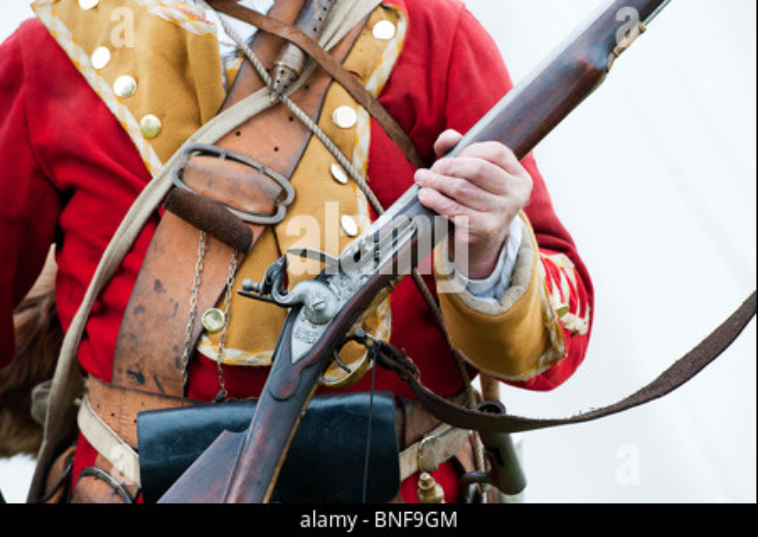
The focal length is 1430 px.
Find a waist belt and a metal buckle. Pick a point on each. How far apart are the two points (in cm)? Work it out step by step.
Waist belt: pixel (128, 404), depth ≈ 137.4 cm
Metal buckle: pixel (246, 162), depth ≈ 133.7 cm
Gap across the image ≈ 25.8 cm
Depth gap = 137.4 - 133.7 = 3.7 cm
Total distance = √(gap across the image² + depth gap²) = √(25.8² + 3.7²) = 26.1 cm
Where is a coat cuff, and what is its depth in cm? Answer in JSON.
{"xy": [504, 320], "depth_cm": 126.8}
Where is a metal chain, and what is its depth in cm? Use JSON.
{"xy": [192, 308], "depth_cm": 133.1}
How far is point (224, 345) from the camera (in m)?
1.325
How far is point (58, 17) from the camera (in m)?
1.408
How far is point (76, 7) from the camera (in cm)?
140.8
